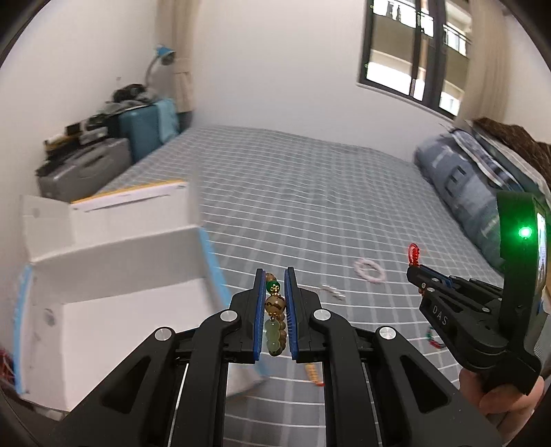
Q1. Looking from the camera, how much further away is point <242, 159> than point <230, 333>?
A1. 32.0 inches

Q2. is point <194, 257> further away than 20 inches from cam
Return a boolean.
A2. false

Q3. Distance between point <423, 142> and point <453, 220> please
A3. 21.8 inches

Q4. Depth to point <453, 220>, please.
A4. 27.9 inches

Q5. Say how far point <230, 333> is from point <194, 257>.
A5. 11.1 inches

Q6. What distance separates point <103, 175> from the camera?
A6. 25.4 inches

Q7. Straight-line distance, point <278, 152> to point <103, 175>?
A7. 31.4 inches

